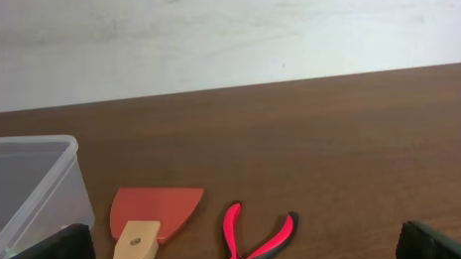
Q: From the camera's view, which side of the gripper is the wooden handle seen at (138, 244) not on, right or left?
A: right
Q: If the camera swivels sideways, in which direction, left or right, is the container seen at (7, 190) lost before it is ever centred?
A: right
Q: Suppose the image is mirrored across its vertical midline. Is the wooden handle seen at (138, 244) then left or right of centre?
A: right
